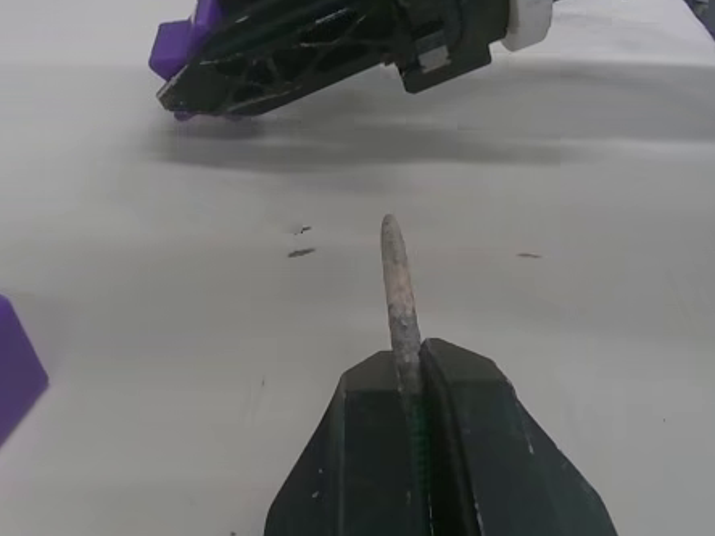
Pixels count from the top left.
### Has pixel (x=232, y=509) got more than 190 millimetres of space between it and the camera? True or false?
false

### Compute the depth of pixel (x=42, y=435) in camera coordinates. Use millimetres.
around 133 millimetres

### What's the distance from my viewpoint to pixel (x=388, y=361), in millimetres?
around 89 millimetres

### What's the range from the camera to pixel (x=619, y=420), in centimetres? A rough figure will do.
around 14 centimetres

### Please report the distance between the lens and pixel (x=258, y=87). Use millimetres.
around 189 millimetres

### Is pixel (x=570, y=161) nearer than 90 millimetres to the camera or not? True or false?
false

